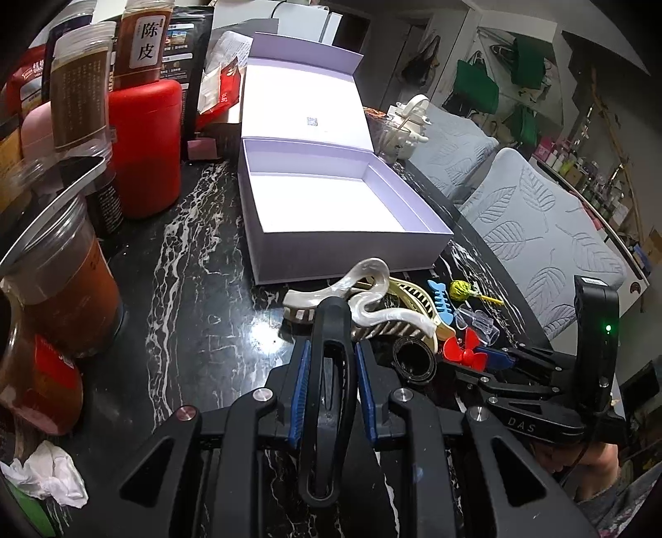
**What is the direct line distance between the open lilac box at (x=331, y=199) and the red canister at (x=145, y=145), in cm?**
About 25.5 centimetres.

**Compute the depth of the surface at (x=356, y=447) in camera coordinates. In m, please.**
About 0.149 metres.

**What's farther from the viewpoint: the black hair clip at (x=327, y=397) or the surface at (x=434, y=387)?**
The surface at (x=434, y=387).

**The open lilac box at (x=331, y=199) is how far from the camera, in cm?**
About 35.0 centimetres.

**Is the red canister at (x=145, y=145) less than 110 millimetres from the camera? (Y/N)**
N.

